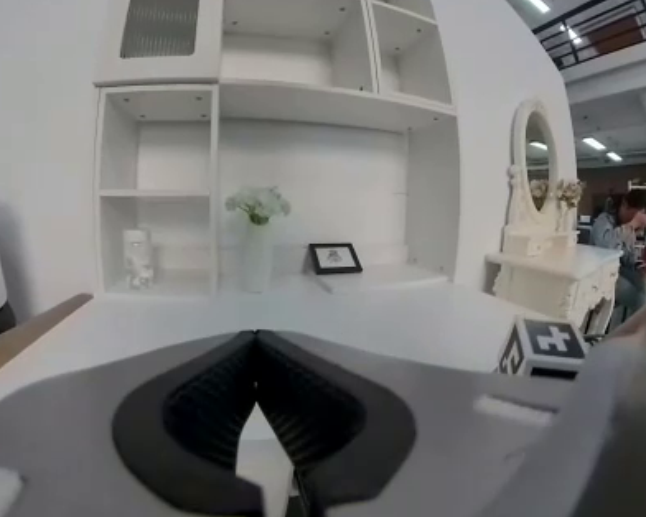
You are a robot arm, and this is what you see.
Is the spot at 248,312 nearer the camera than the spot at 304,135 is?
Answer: Yes.
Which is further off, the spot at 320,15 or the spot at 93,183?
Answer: spot at 320,15
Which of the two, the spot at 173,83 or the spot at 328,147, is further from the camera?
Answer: spot at 328,147
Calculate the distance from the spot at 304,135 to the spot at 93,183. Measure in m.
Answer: 0.638
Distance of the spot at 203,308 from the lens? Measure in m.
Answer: 0.494
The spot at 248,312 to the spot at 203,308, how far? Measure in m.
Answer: 0.097
